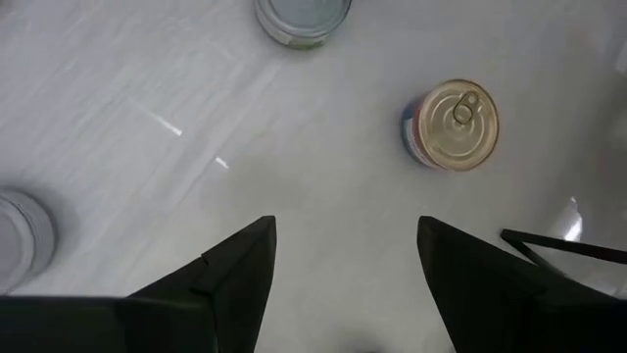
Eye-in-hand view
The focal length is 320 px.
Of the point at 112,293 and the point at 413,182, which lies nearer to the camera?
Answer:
the point at 112,293
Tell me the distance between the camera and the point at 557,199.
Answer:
approx. 374 millimetres
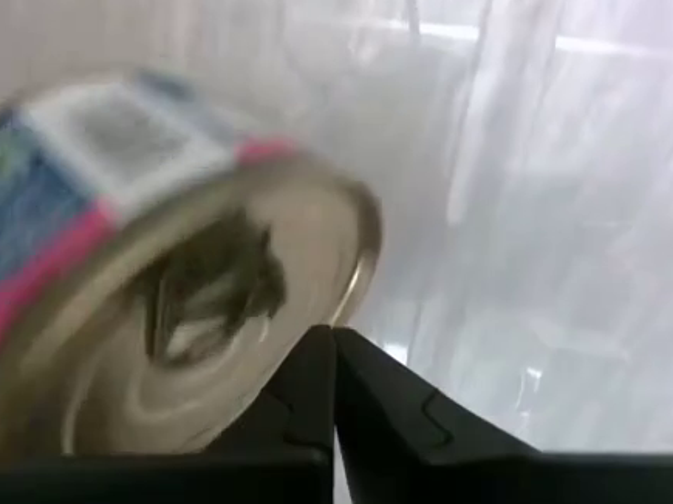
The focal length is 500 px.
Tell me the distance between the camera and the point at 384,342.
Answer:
approx. 148 millimetres
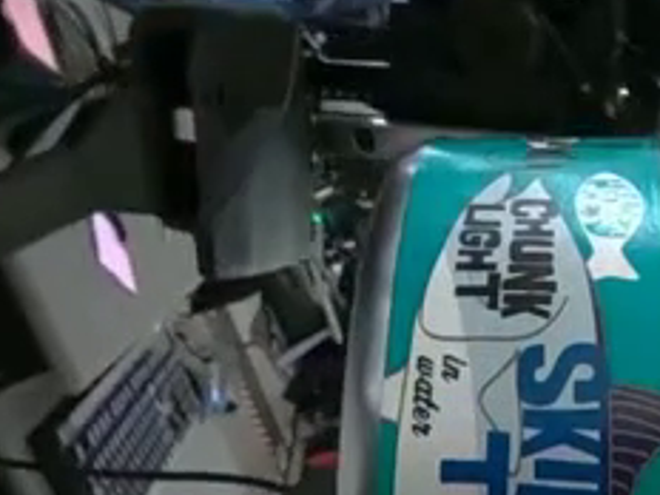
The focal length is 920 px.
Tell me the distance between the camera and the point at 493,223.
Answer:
approx. 88 millimetres
